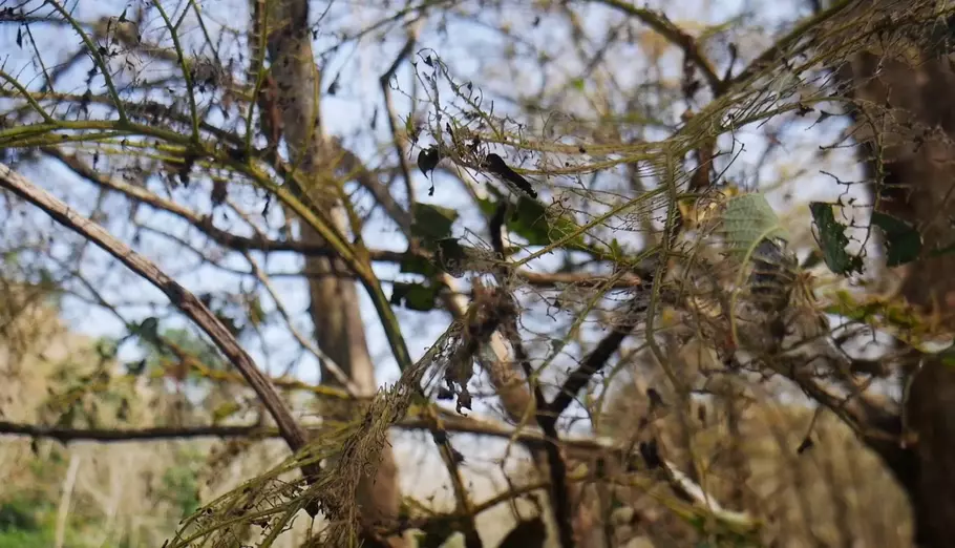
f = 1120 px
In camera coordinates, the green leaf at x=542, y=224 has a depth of 0.66 m.
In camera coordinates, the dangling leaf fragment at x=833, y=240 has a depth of 0.60 m.
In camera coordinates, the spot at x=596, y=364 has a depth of 0.68 m.
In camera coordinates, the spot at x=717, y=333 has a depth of 0.65 m.
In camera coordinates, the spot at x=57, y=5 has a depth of 0.55 m.
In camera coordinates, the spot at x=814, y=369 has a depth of 0.72 m.
